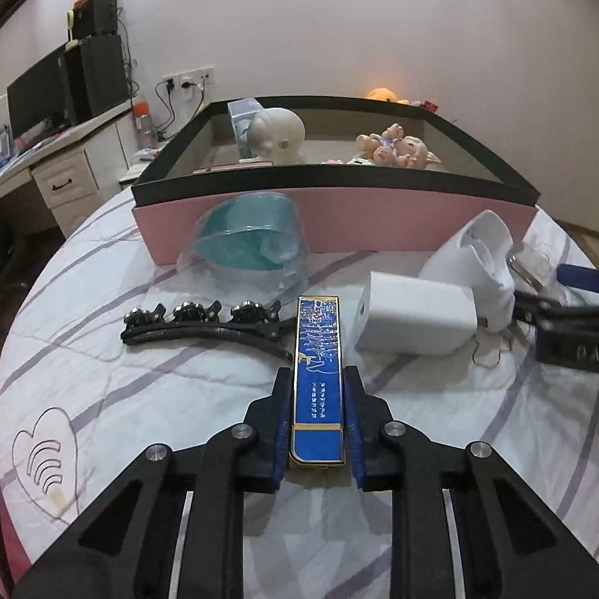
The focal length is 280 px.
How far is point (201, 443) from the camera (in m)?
0.096
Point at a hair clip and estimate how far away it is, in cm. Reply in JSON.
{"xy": [201, 322], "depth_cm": 12.6}
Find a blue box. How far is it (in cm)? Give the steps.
Location: (319, 368)
Opposite edges: (293, 381), (343, 381)
Size in the image = 343 - 293 = 50 px
Actual size ≈ 1.9 cm
Distance = focal length · actual size / size in the image = 280 · 1.9 / 50 = 10.6 cm
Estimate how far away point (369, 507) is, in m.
0.084
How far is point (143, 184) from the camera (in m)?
0.122
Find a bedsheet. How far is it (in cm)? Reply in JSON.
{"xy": [113, 396], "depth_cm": 10.3}
